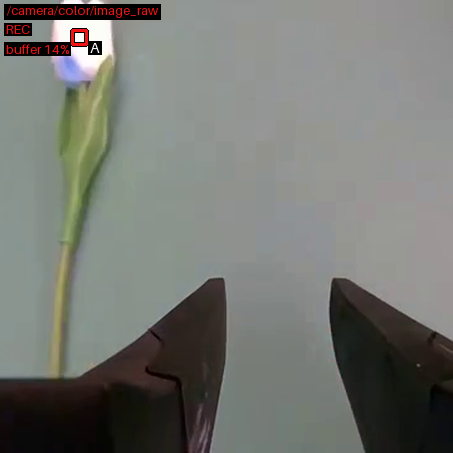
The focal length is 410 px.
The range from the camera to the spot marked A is 229mm.
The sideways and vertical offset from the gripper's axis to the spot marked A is 103mm left and 77mm up.
